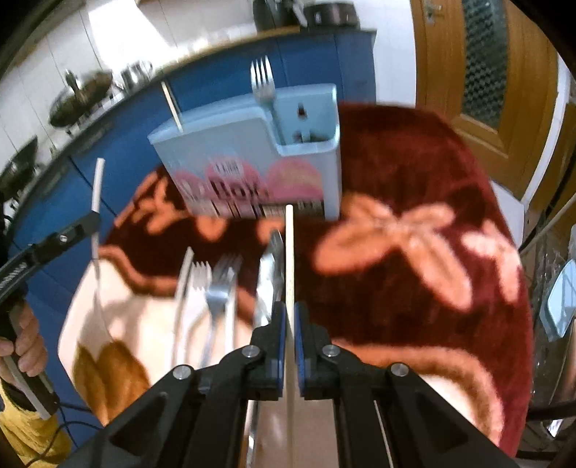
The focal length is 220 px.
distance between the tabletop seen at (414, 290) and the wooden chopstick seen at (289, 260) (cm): 10.2
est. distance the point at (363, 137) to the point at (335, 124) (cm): 14.4
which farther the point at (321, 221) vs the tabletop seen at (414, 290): point at (321, 221)
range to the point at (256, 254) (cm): 20.3
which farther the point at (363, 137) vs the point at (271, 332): point at (363, 137)
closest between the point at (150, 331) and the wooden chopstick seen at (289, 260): wooden chopstick seen at (289, 260)
